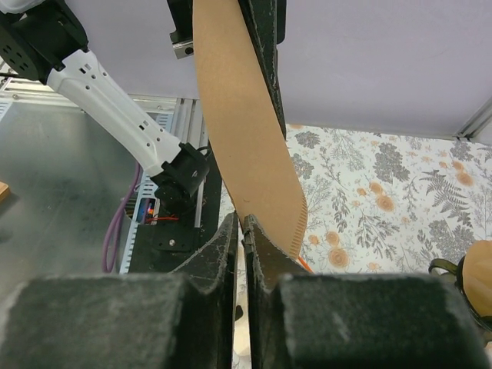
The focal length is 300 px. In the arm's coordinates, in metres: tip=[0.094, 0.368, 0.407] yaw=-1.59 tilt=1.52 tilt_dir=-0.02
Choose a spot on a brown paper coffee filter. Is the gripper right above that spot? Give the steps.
Brown paper coffee filter: at (477, 265)
Going straight down, the gripper lands at: (240, 221)
Offset right in the picture ≈ 0.288 m
Offset up in the picture ≈ 0.051 m, ignoring height (the point only appears below the landing spot because of the viewpoint)
Picture right, in the arm's axes = (cos(yaw), sin(yaw)) = (cos(-1.59), sin(-1.59)) = (-0.019, -1.000)
Picture up, in the arm's axes = (-sin(yaw), cos(yaw)) = (1.000, -0.019)
Move = offset right × picture right + offset up × picture up = 0.288 × (-0.019, -1.000) + 0.051 × (1.000, -0.019) = (0.046, -0.289) m
Goal = tip + move = (0.094, 0.368) + (0.046, -0.289) = (0.140, 0.079) m
Length of the move = √(0.046² + (-0.289)²) = 0.293 m
Lined up (within 0.02 m)? 0.293 ≥ 0.02, so no
